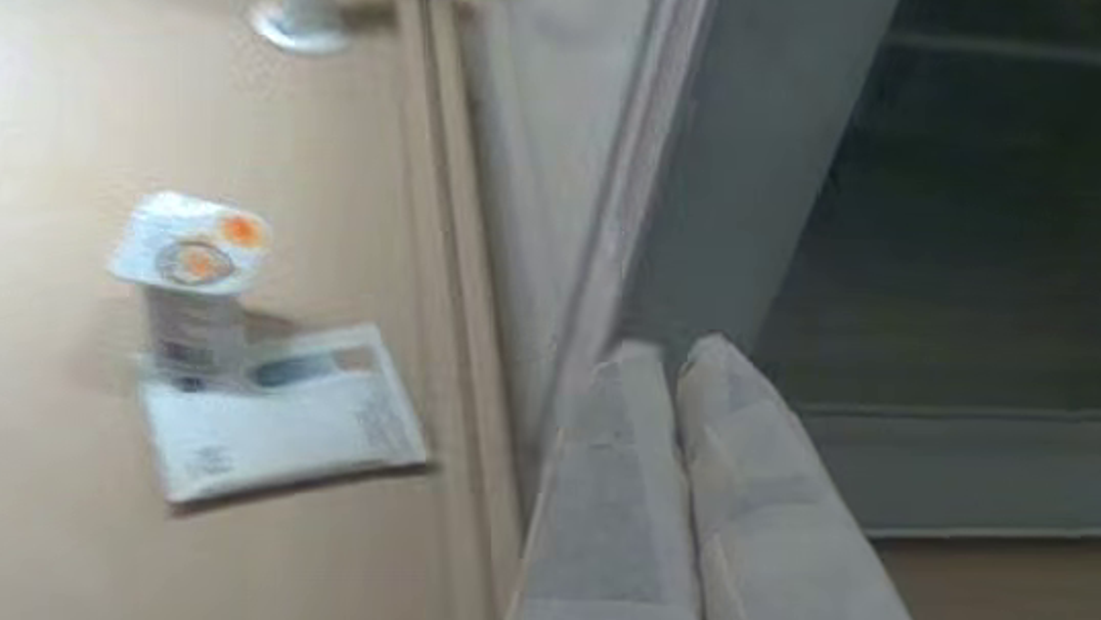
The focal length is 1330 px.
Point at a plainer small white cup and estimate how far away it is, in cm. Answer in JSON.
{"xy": [197, 242], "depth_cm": 60.5}
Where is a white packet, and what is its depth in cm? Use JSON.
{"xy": [305, 416], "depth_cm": 62.3}
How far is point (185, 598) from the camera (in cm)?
55.7
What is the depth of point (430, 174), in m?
0.721
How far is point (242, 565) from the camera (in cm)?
57.2
